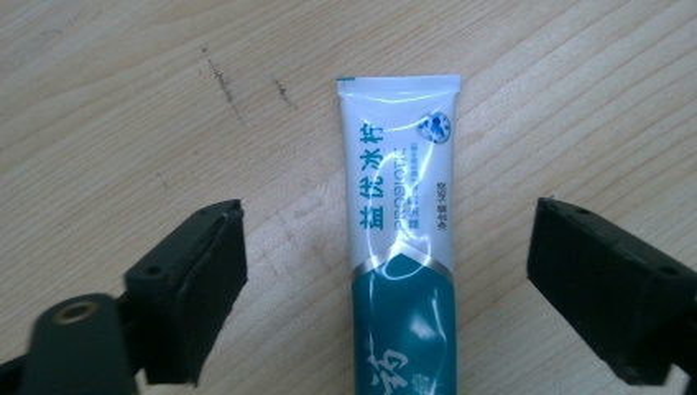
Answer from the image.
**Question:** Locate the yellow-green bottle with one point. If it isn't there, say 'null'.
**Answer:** null

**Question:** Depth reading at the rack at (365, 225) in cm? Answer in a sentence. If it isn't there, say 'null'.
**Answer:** null

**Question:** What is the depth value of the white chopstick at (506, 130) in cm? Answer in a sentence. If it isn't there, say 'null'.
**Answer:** null

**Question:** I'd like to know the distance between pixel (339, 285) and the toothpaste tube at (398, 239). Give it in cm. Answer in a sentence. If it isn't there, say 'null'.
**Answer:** They're about 3.3 cm apart.

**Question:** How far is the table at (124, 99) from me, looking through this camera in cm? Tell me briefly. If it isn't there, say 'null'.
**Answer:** Around 16.3 cm.

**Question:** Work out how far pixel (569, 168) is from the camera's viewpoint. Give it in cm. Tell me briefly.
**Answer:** Looks like 13.4 cm.

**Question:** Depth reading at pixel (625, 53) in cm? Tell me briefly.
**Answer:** Approximately 13.6 cm.

